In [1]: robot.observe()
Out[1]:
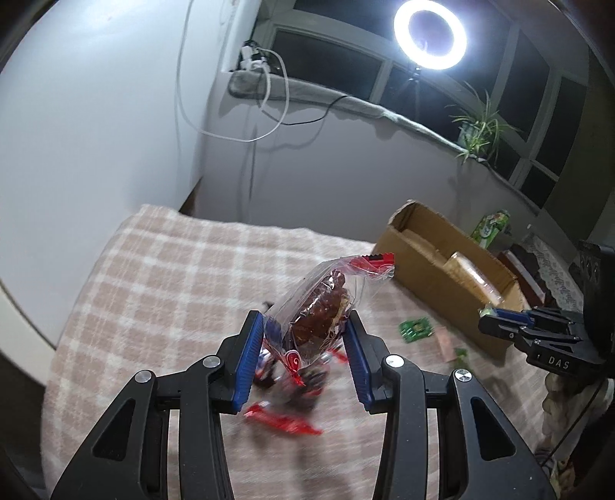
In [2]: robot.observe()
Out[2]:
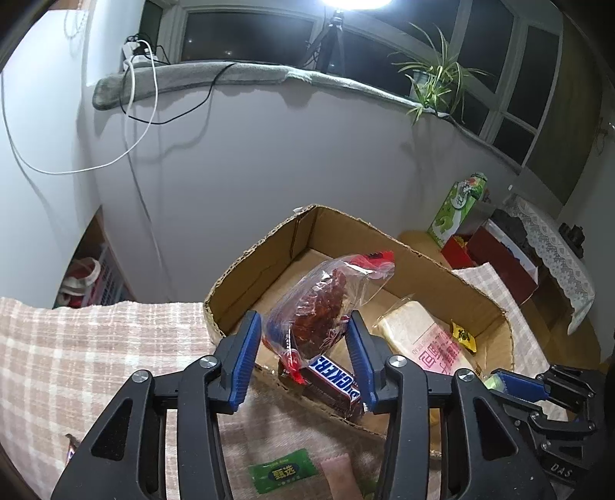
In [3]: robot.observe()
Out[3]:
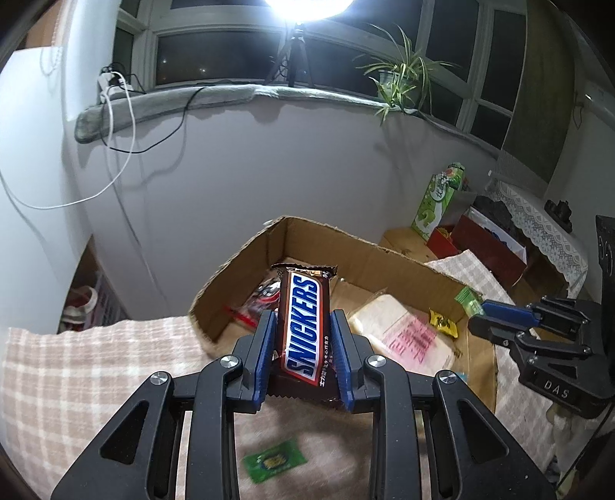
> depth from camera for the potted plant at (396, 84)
42.0 cm
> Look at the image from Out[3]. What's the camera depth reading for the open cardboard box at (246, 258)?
21.9 cm
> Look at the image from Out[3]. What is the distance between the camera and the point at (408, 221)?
86.5 cm
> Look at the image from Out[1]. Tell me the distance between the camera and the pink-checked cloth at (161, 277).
20.7 cm
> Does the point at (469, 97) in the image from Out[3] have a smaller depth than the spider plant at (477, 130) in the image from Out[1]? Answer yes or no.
no
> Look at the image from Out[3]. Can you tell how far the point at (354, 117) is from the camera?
51.4 cm
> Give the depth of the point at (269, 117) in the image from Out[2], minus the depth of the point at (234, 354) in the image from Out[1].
35.7 cm
